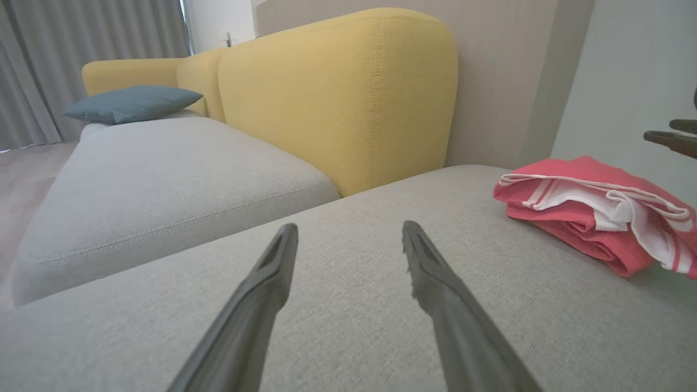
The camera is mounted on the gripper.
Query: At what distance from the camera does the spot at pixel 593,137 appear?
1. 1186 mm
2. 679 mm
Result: 2
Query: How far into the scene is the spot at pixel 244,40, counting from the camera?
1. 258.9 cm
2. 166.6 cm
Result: 2
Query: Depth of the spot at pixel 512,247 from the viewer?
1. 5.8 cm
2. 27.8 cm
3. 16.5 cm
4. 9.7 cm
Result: 2
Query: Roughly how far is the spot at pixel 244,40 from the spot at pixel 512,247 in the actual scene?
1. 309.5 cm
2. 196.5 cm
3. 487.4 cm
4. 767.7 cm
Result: 2
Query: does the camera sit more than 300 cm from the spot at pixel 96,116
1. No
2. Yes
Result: 1
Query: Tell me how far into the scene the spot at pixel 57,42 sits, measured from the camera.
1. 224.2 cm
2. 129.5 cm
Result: 1
